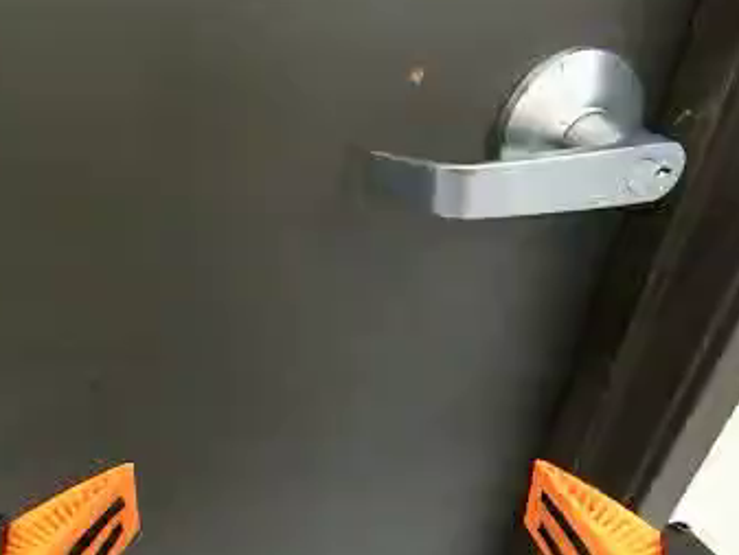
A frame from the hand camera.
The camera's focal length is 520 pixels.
1. Please tell me the depth of the silver metal lever handle near (533, 180) as seen from the camera. (Unit: m) Just the number.
0.244
2. Please tell me the depth of point (251, 126) as seen from the camera. (Unit: m) Just the number.
0.261
3. Please tell me the depth of point (472, 389) as seen from the camera. (Unit: m) Just the number.
0.389
4. Please tell me the depth of point (722, 91) as seen from the camera. (Unit: m) Just the number.
0.303
5. Please tell me the depth of point (123, 16) as seen from the camera. (Unit: m) Just the number.
0.227
6. Please tell me the depth of point (687, 345) as seen from the camera. (Unit: m) Just the number.
0.334
7. How far is the silver metal lever handle near (533, 180) located from point (672, 200), in m? Just the number.
0.135
